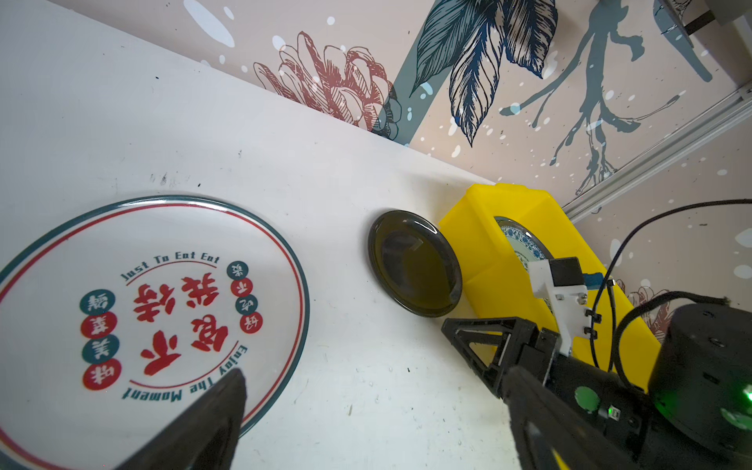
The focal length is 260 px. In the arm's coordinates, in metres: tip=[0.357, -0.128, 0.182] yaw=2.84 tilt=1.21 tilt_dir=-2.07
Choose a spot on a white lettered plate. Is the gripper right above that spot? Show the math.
White lettered plate: pixel (158, 294)
Going straight down, the gripper lands at: (272, 427)
Error right in the image: about -0.110 m
Error up in the image: about 0.079 m
Image right, in the arm's axes = (cos(yaw), sin(yaw)) = (cos(2.84), sin(2.84)) = (-0.955, 0.297)
Image up, in the arm's axes = (-sin(yaw), cos(yaw)) = (-0.297, -0.955)
Move = error right * image right + error up * image up = -0.110 * (-0.955, 0.297) + 0.079 * (-0.297, -0.955) = (0.082, -0.108) m
New position = tip + move = (0.357, -0.128) + (0.082, -0.108) = (0.439, -0.236) m
Length of the move = sqrt(0.082^2 + (-0.108)^2) = 0.136 m
Lined up (within 0.02 m)? 0.136 >= 0.02, so no
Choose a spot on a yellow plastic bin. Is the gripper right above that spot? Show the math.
Yellow plastic bin: pixel (497, 288)
Going straight down, the gripper lands at: (272, 427)
Error right in the image: about 0.244 m
Error up in the image: about 0.144 m
Image right, in the arm's axes = (cos(yaw), sin(yaw)) = (cos(2.84), sin(2.84)) = (-0.955, 0.297)
Image up, in the arm's axes = (-sin(yaw), cos(yaw)) = (-0.297, -0.955)
Move = error right * image right + error up * image up = 0.244 * (-0.955, 0.297) + 0.144 * (-0.297, -0.955) = (-0.276, -0.065) m
New position = tip + move = (0.357, -0.128) + (-0.276, -0.065) = (0.081, -0.193) m
Length of the move = sqrt((-0.276)^2 + (-0.065)^2) = 0.284 m
Lined up (within 0.02 m)? 0.284 >= 0.02, so no
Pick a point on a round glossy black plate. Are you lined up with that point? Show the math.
Round glossy black plate: pixel (411, 253)
Going straight down, the gripper lands at: (272, 427)
Error right in the image: about 0.148 m
Error up in the image: about 0.196 m
Image right, in the arm's axes = (cos(yaw), sin(yaw)) = (cos(2.84), sin(2.84)) = (-0.955, 0.297)
Image up, in the arm's axes = (-sin(yaw), cos(yaw)) = (-0.297, -0.955)
Move = error right * image right + error up * image up = 0.148 * (-0.955, 0.297) + 0.196 * (-0.297, -0.955) = (-0.200, -0.143) m
New position = tip + move = (0.357, -0.128) + (-0.200, -0.143) = (0.157, -0.271) m
Length of the move = sqrt((-0.200)^2 + (-0.143)^2) = 0.246 m
Lined up (within 0.02 m)? 0.246 >= 0.02, so no
